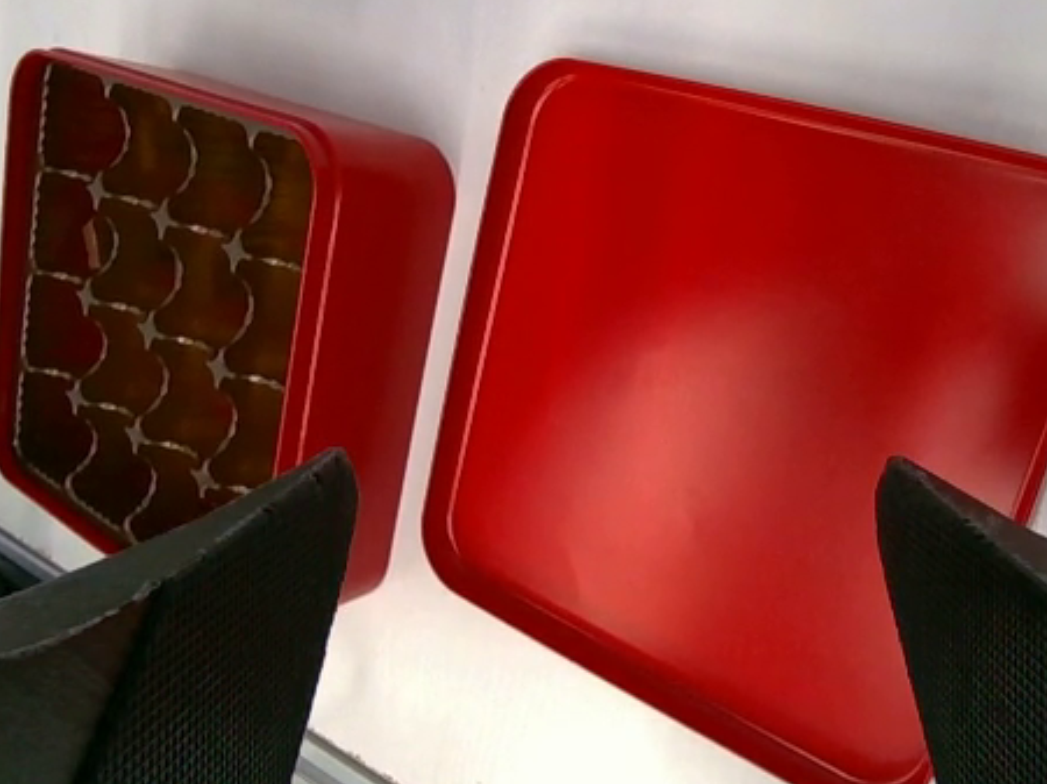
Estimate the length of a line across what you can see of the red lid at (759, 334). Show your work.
Physical size ~ 18.8 cm
Endpoints: (635, 692), (837, 114)
Size in the image = sqrt((837 - 635)**2 + (692 - 114)**2) = 612 px
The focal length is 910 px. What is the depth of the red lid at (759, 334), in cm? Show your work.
Distance from the camera = focal length * physical size / size in the image = 910 * 18.8 / 612 = 28.0 cm
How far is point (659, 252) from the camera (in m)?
0.279
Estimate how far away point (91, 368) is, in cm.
36.9
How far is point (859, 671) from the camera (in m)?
0.260
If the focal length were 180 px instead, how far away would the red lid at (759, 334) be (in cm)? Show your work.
Distance from the camera = focal length * physical size / size in the image = 180 * 18.8 / 612 = 5.5 cm
